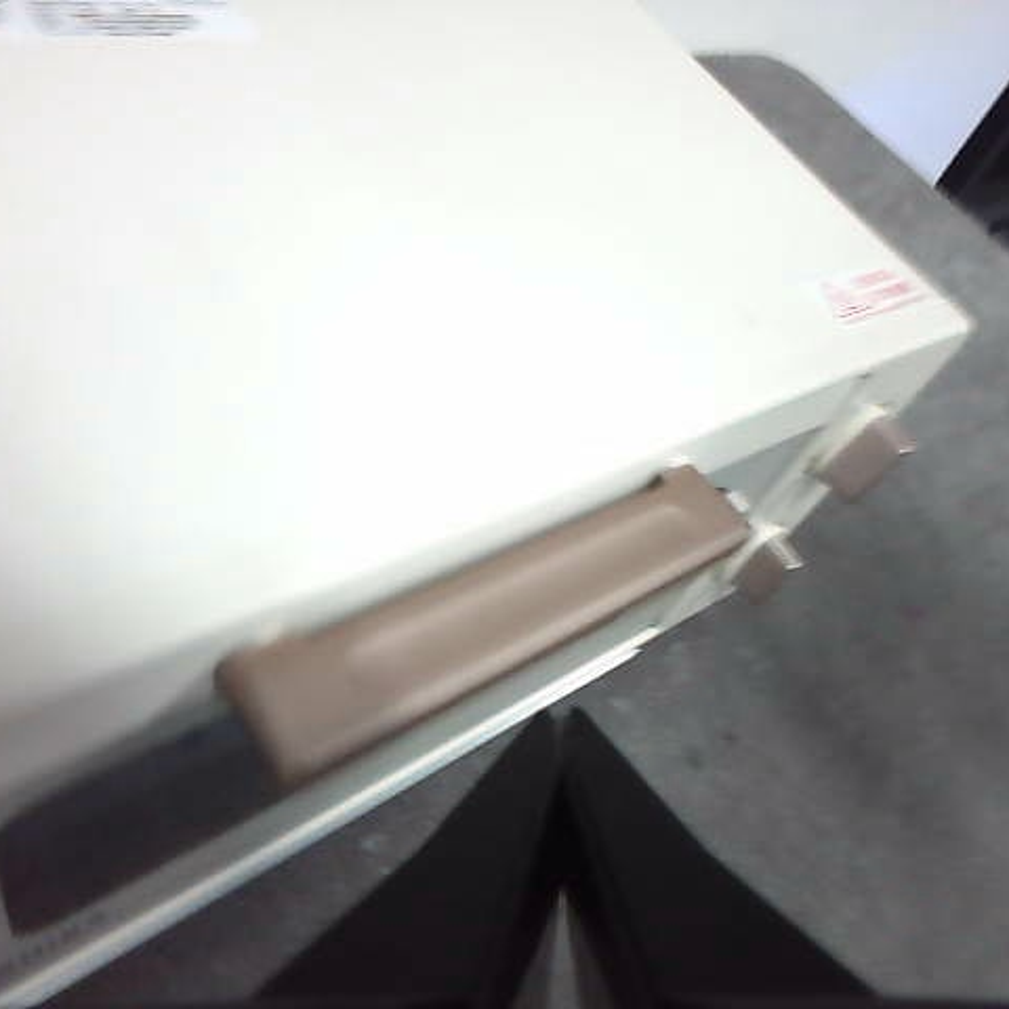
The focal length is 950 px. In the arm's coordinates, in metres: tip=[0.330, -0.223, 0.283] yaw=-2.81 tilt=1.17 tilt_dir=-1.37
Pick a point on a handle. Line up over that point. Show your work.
Handle: at (482, 608)
Spot straight below the gripper: (476, 894)
Gap right in the image ≈ -0.002 m
Gap up in the image ≈ 0.066 m
Image right, in the arm's axes = (cos(yaw), sin(yaw)) = (cos(-2.81), sin(-2.81)) = (-0.946, -0.326)
Image up, in the arm's axes = (-sin(yaw), cos(yaw)) = (0.326, -0.946)
Move = gap right × image right + gap up × image up = -0.002 × (-0.946, -0.326) + 0.066 × (0.326, -0.946) = (0.023, -0.062) m
Goal = tip + move = (0.330, -0.223) + (0.023, -0.062) = (0.353, -0.285) m
Length of the move = √(0.023² + (-0.062)²) = 0.066 m
Lined up to begin with (within 0.02 m)? 0.066 ≥ 0.02, so no
